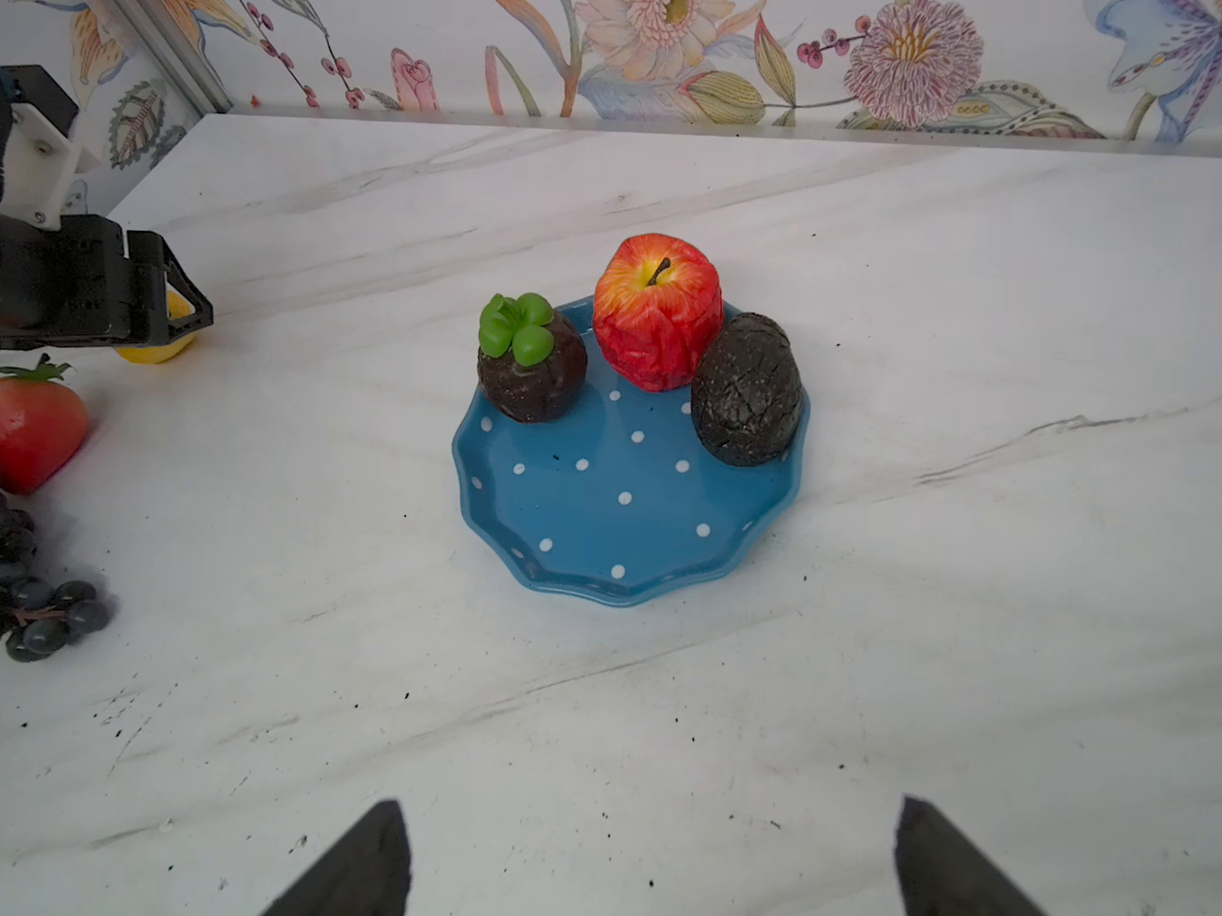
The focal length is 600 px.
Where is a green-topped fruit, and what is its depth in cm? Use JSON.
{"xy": [531, 363], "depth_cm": 31.3}
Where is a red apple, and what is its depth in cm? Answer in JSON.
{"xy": [655, 297], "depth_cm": 30.2}
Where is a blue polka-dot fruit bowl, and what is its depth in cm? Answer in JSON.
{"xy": [613, 515], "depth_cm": 32.1}
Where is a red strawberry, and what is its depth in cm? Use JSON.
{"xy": [27, 411], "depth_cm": 38.2}
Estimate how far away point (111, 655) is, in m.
0.340
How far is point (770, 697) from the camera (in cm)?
27.6
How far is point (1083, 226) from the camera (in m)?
0.376
